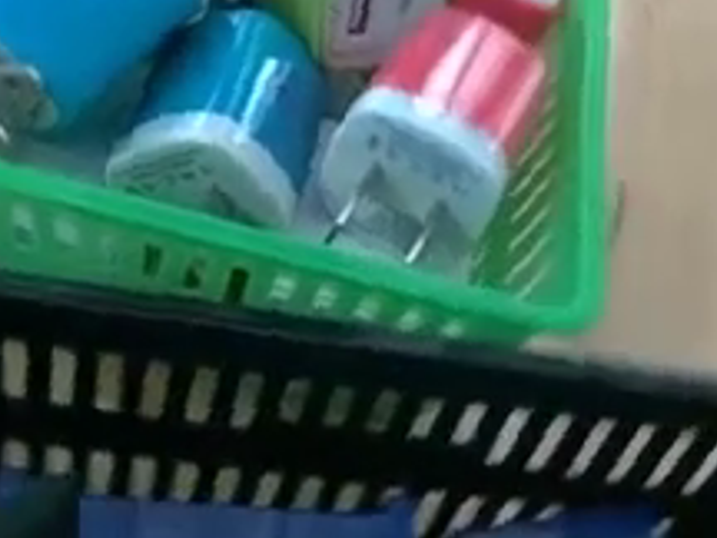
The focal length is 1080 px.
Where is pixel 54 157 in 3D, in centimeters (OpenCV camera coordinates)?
(-5.1, -1.8, 17.9)

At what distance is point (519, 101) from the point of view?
18.5cm

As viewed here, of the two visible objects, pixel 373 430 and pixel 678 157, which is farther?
pixel 678 157

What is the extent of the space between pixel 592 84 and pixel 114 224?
0.092 m

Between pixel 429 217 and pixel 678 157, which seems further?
pixel 678 157

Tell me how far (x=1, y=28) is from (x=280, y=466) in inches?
3.18

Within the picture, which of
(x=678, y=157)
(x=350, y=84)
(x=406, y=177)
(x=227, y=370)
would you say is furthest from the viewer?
(x=678, y=157)

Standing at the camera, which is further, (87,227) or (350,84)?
(350,84)

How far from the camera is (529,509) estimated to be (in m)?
0.177

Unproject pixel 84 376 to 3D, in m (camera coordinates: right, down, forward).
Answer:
(-0.040, 0.016, 0.155)

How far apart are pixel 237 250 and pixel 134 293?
16 millimetres

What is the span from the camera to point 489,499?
0.576 feet

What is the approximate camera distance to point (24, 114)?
6.80 inches

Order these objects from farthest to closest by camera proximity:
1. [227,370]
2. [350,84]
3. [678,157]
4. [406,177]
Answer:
1. [678,157]
2. [350,84]
3. [406,177]
4. [227,370]

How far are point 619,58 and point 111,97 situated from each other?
0.160 m

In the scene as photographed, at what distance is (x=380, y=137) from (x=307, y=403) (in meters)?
0.046

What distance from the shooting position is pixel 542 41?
0.213 m

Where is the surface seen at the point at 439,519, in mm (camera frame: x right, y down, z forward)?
(13, 42, 178)

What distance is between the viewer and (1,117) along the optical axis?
6.76 inches

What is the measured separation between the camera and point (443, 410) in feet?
0.531

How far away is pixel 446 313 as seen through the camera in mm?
160

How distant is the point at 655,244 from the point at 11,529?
196mm

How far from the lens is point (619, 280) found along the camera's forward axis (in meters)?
0.245
